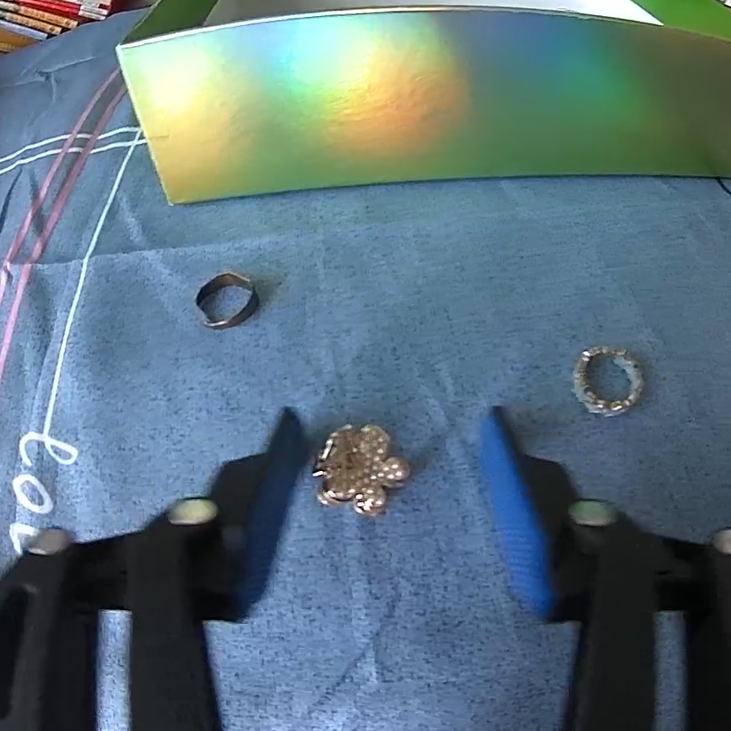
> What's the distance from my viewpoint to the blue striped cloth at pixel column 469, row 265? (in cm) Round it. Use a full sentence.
The range from the camera to the blue striped cloth at pixel column 469, row 265 is 17 centimeters.
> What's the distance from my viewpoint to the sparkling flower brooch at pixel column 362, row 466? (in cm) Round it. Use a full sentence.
The range from the camera to the sparkling flower brooch at pixel column 362, row 466 is 11 centimeters.
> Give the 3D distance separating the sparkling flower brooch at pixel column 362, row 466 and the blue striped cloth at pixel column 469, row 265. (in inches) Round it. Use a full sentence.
In the real scene, the sparkling flower brooch at pixel column 362, row 466 and the blue striped cloth at pixel column 469, row 265 are separated by 3 inches, point to point.
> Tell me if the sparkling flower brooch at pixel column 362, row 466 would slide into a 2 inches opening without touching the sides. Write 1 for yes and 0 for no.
1
